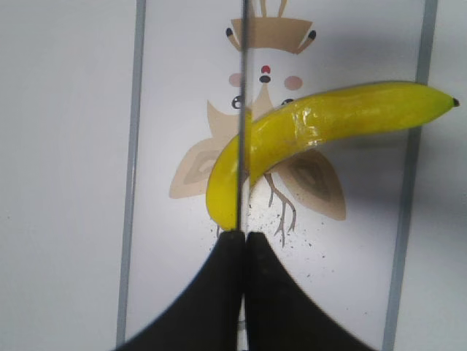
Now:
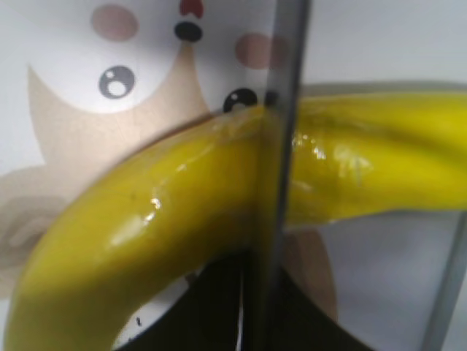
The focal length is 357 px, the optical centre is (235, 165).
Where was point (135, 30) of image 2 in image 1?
[244, 81]
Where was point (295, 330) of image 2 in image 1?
on the gripper
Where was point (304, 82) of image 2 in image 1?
[315, 93]
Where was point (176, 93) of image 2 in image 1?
[261, 104]
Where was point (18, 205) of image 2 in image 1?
[202, 155]
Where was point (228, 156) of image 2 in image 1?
[278, 121]
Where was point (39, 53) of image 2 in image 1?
[211, 94]
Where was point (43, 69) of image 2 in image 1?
[212, 100]
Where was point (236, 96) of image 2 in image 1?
[285, 102]
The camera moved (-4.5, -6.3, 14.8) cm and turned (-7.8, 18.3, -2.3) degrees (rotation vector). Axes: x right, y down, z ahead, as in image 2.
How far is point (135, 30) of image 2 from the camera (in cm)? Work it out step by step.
Same point in image 1: (244, 81)
Lens distortion: small
Corrected for the turn = (244, 81) rotated by (7.8, -18.3, 2.3) degrees = (129, 20)
Shift in y = 20 - 30 = -10 px
Pixels from centre = 20 - 165 = -145 px
Depth = (focal length * move down - pixels from centre * move ahead) / shift = (357 * (-6.3) - (-145) * 14.8) / (-10) = (-2249.1 - (-2146)) / (-10) = -103.1 / (-10) = 10.3 cm
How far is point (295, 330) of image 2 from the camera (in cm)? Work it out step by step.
Same point in image 1: it moves with the camera, so can't triangulate
Estimated depth: about 6.7 cm
